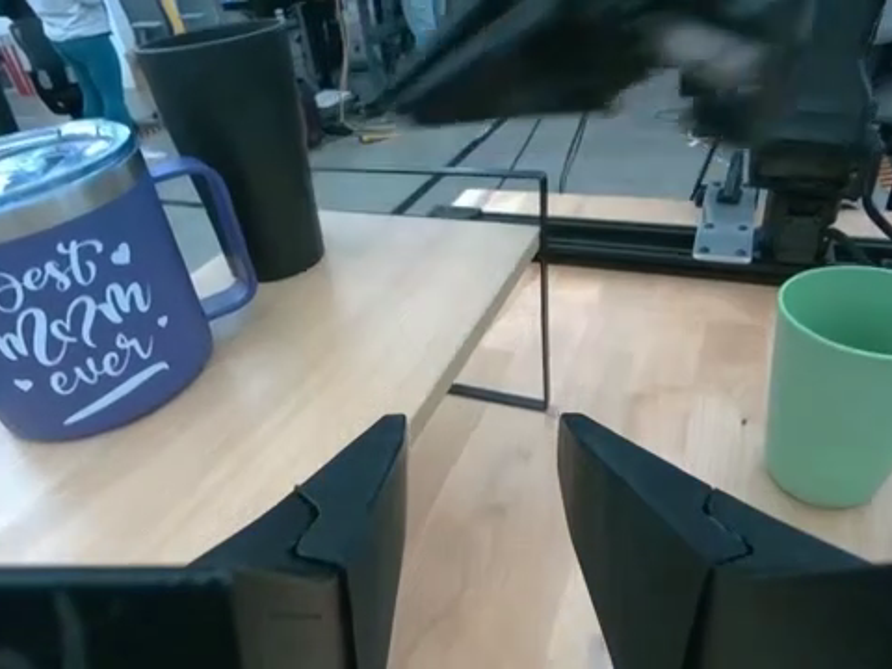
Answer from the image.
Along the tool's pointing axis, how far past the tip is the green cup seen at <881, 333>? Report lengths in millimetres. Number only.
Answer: 212
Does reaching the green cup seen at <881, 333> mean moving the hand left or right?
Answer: right
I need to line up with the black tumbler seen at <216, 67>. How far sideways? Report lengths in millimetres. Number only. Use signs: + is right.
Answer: -111
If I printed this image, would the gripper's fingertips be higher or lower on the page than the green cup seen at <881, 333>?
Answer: lower
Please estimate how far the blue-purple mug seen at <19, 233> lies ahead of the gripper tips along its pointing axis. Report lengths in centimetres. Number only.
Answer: 11.2
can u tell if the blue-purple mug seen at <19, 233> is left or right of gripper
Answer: left
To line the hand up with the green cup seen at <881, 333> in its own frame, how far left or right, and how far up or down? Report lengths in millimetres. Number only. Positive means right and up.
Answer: [236, -52]
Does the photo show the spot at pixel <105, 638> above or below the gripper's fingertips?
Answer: below
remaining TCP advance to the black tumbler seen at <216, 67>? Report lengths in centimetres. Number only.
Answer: 21.0
